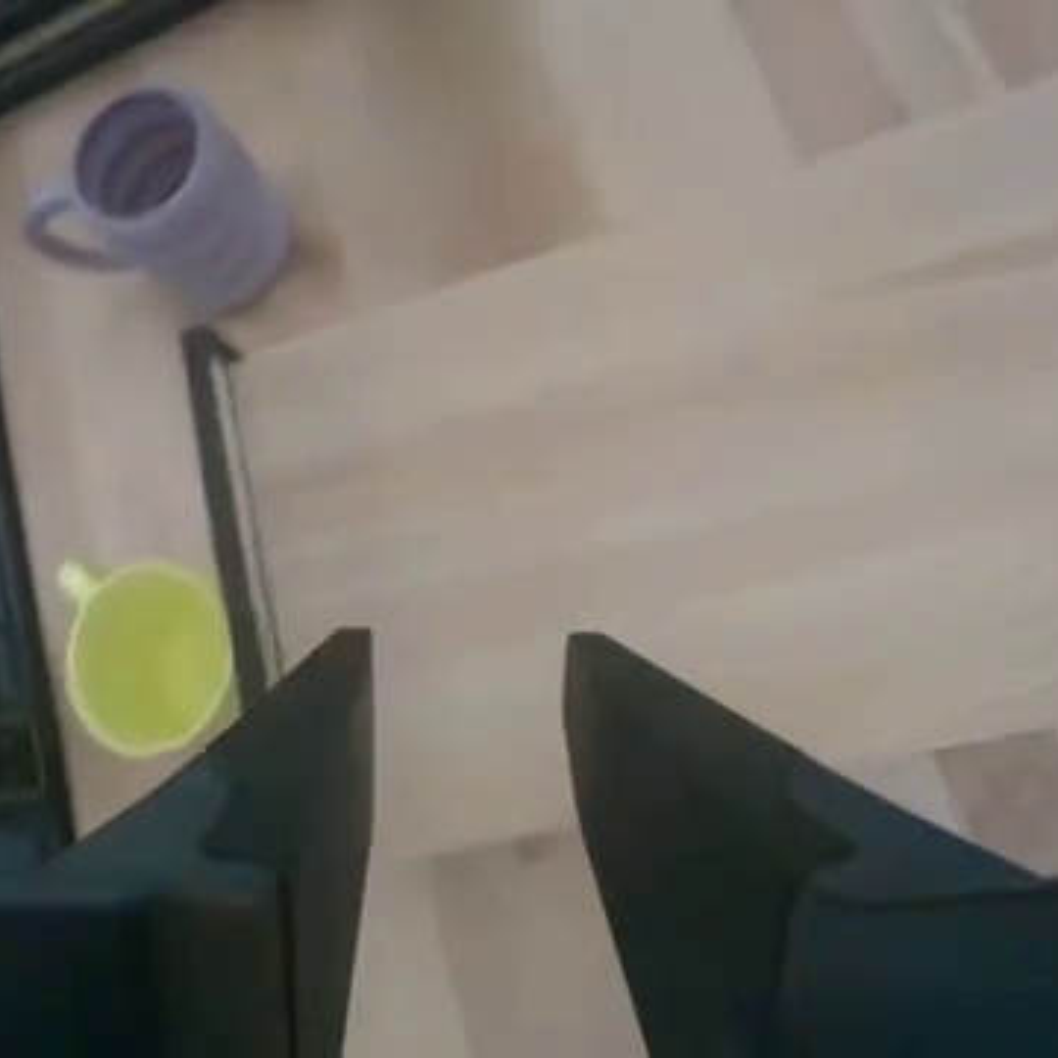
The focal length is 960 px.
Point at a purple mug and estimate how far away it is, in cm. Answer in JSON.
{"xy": [180, 201], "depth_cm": 46.2}
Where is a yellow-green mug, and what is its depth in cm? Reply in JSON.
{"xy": [148, 642], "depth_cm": 46.7}
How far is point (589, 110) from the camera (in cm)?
51.3
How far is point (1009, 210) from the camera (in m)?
0.305
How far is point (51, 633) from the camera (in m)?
0.567
